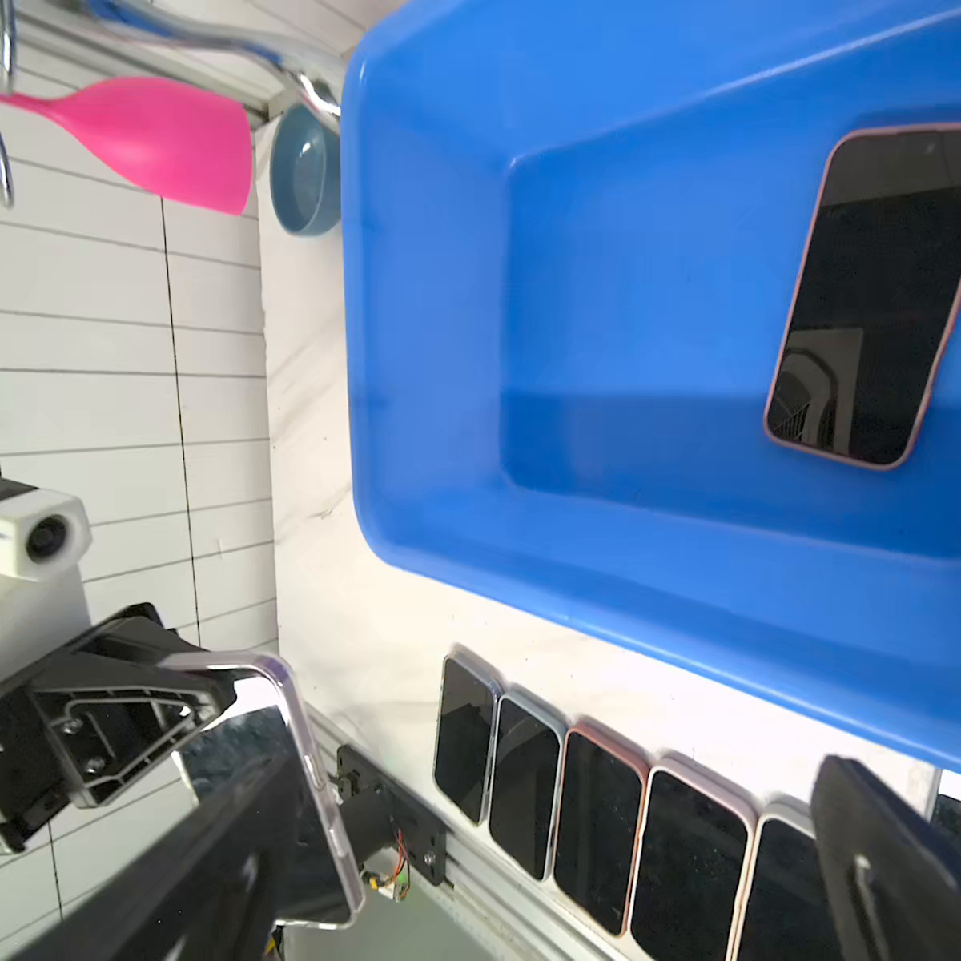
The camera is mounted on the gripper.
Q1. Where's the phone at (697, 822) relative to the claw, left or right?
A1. Right

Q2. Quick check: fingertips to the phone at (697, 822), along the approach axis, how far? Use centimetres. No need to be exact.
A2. ~17 cm

